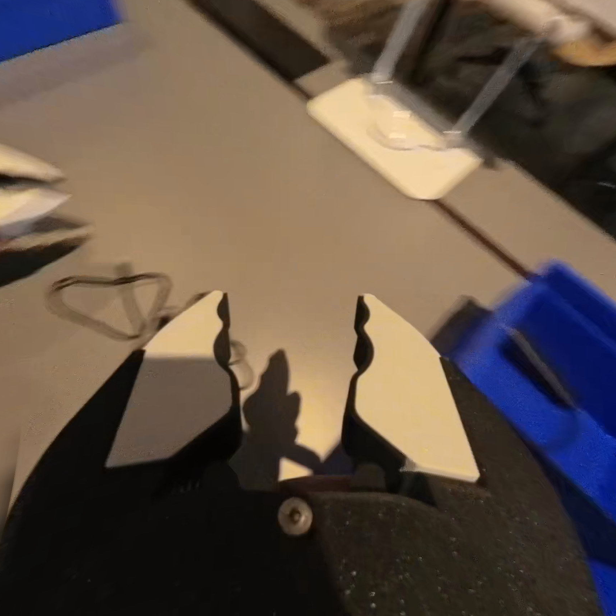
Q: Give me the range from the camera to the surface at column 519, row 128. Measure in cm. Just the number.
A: 190.1
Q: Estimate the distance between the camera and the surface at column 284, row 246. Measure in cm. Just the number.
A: 34.0
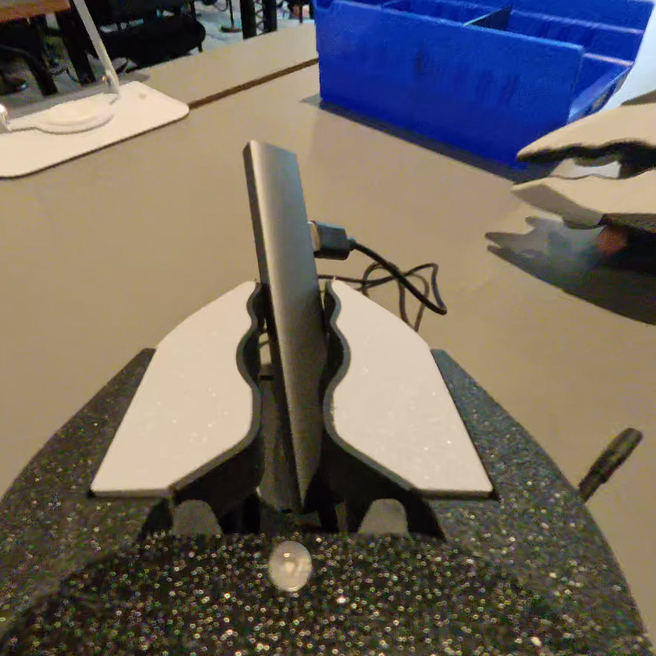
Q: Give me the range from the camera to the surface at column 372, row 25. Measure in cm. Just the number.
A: 36.6
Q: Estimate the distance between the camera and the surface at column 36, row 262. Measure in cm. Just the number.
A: 25.4
